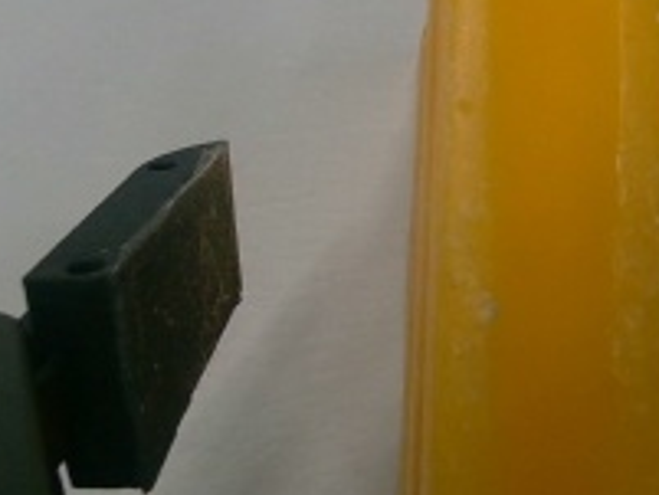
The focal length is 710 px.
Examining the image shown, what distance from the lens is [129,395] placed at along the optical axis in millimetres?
79

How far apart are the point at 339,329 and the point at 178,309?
0.192 feet

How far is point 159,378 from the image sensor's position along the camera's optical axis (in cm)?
8.6

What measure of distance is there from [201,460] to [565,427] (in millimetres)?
86

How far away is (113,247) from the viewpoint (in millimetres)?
80

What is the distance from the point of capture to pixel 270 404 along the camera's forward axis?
5.65 inches

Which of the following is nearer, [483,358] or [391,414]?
[483,358]

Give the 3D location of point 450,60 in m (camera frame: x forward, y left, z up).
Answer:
(0.086, -0.015, 0.023)

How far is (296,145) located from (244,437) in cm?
5.9

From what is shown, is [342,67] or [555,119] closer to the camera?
[555,119]

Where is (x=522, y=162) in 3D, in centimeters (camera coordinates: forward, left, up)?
(8.1, -2.3, 1.0)

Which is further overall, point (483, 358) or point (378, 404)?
point (378, 404)

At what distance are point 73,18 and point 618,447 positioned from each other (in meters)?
0.139

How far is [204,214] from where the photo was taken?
99 millimetres

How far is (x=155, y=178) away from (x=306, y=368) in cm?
6.0

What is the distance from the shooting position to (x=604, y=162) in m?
0.080

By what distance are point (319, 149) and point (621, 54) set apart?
78 mm

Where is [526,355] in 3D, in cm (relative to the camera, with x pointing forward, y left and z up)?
(7.7, -2.2, -1.2)

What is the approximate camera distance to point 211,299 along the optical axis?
0.101 meters

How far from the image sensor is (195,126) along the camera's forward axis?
0.501ft

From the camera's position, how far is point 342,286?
14.6 cm
